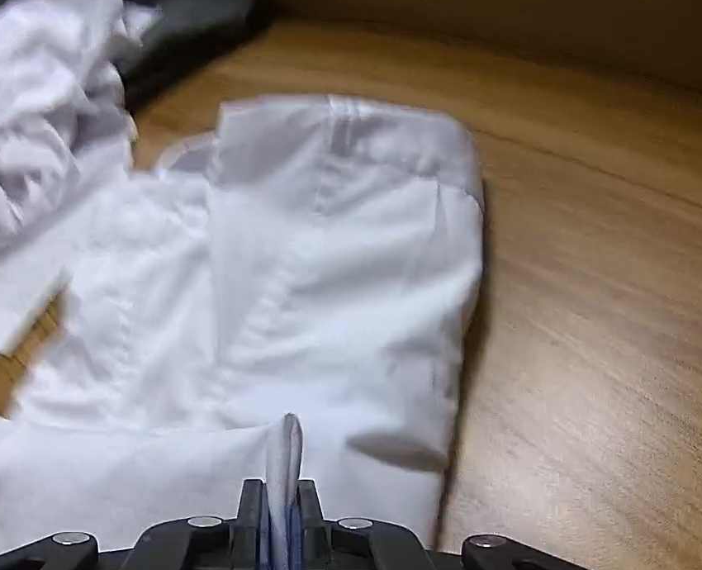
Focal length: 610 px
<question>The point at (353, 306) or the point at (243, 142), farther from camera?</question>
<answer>the point at (243, 142)</answer>
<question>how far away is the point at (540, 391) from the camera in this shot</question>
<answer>approx. 24.2 cm</answer>
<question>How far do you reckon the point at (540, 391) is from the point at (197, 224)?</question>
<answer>approx. 19.7 cm</answer>
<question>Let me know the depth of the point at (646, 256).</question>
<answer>approx. 27.2 cm</answer>
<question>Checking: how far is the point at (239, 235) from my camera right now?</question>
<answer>approx. 29.7 cm</answer>
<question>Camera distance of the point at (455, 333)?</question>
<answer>approx. 24.2 cm</answer>
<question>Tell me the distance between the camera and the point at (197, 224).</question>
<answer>approx. 33.0 cm</answer>
